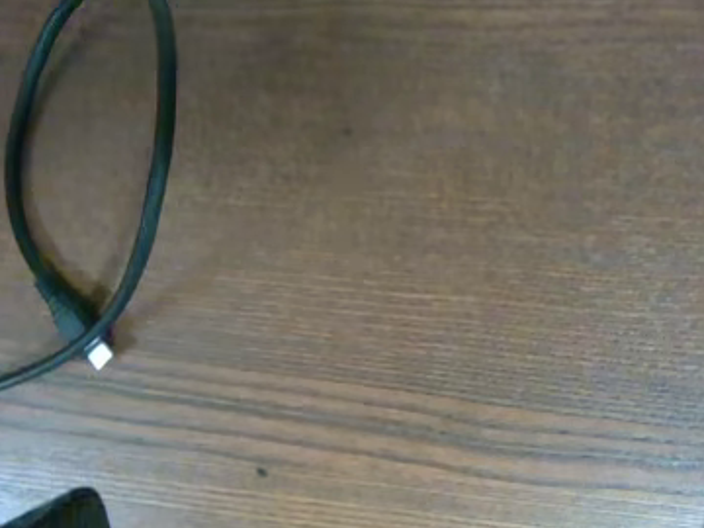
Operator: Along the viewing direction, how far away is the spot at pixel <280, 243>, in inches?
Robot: 10.3 inches.
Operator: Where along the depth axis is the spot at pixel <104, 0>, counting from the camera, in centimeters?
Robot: 28.6 centimeters.
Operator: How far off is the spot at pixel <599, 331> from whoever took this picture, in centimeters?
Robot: 23.2 centimeters.
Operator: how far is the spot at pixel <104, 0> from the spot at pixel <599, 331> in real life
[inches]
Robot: 9.7 inches.
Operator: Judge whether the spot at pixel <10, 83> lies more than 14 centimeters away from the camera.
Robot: Yes.
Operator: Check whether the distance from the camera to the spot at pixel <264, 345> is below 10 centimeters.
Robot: No.
